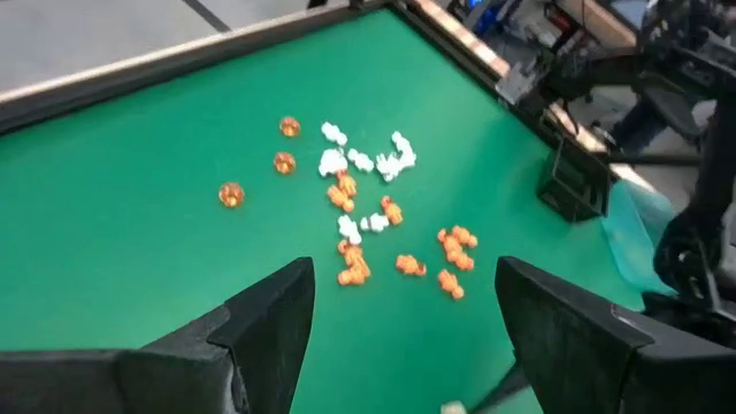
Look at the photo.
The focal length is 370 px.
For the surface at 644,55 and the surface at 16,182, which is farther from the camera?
The surface at 644,55.
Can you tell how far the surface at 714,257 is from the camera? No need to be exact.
About 29 centimeters.
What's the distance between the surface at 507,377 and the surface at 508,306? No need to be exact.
About 24 centimeters.
